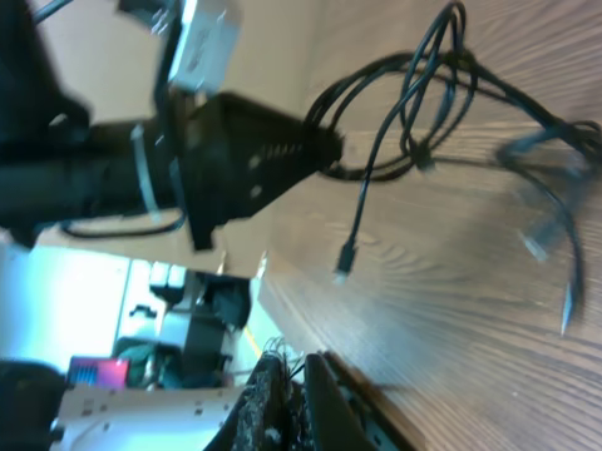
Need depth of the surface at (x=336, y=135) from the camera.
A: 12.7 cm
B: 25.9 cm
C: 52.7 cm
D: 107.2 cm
B
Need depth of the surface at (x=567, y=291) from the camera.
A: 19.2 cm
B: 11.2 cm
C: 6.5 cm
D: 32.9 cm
D
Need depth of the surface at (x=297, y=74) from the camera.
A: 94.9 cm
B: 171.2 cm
A
